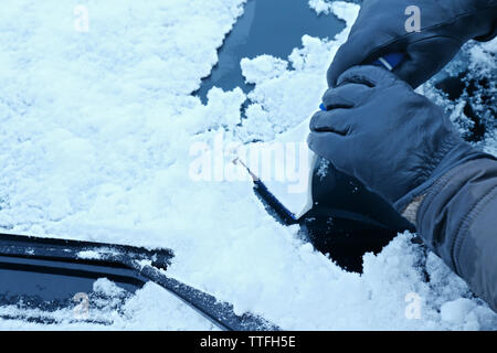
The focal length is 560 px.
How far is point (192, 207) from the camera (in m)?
0.612
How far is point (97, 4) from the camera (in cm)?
70.1
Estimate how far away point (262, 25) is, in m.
0.664
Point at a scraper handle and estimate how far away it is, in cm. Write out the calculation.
Location: (382, 63)
Opposite edges: (319, 107), (401, 53)
Apparent span = √((401 − 319)² + (107 − 53)²) = 98 px
Real span ≈ 10.7 cm
Depth = focal length × real span ÷ apparent span = 560 × 10.7 ÷ 98 = 61.1 cm
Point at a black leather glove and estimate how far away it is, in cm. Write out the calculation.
Location: (386, 136)
Opposite edges: (324, 103), (489, 156)
Apparent span = √((489 − 324)² + (156 − 103)²) = 173 px
Real span ≈ 17.4 cm
Depth = focal length × real span ÷ apparent span = 560 × 17.4 ÷ 173 = 56.3 cm
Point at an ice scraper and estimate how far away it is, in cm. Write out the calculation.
Location: (304, 161)
Opposite edges: (271, 210), (394, 53)
Apparent span = √((394 − 271)² + (210 − 53)²) = 199 px
Real span ≈ 21.6 cm
Depth = focal length × real span ÷ apparent span = 560 × 21.6 ÷ 199 = 60.8 cm
